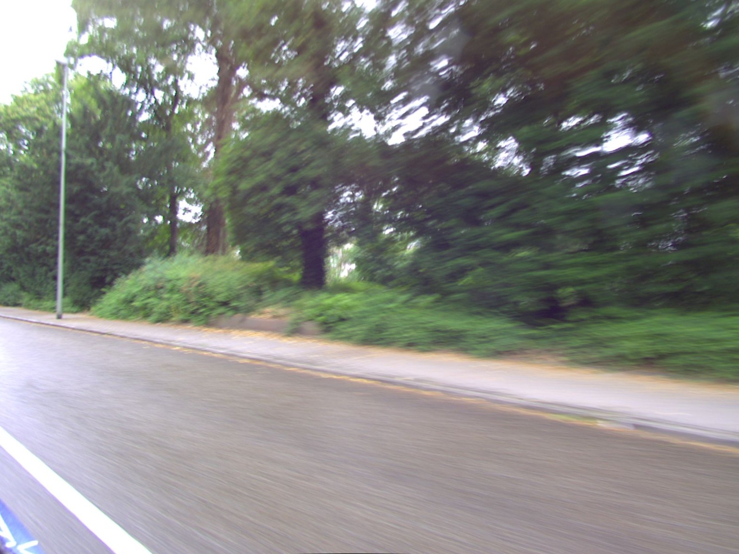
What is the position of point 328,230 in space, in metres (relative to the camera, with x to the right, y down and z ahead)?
(-1.20, -1.30, 13.33)

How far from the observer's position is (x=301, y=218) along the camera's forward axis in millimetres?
11358

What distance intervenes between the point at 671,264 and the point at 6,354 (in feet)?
42.8

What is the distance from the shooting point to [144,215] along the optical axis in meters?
20.5

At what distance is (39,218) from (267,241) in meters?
13.5

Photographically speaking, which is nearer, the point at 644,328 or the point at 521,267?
the point at 644,328

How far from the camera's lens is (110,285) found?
22060 mm

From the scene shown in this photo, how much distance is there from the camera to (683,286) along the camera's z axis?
279 inches

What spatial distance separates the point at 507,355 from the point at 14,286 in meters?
36.3

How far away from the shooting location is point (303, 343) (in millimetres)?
10596

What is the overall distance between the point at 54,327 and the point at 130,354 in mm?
9187

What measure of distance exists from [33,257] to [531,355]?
1045 inches

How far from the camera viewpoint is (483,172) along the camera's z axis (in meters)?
8.27

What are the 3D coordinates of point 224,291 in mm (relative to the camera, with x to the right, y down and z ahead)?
(-4329, 412, 13580)

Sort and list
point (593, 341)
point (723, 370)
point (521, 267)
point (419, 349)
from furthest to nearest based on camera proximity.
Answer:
1. point (419, 349)
2. point (521, 267)
3. point (593, 341)
4. point (723, 370)

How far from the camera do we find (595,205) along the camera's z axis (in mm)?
6776

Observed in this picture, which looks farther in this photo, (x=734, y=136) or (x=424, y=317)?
(x=424, y=317)

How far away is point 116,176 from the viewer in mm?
19346

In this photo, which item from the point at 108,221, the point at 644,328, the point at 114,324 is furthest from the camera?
the point at 108,221

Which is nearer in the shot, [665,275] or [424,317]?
[665,275]

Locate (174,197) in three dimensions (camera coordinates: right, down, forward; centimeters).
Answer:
(-1148, -456, 2683)

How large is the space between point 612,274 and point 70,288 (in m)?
23.1

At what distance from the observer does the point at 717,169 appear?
604 centimetres
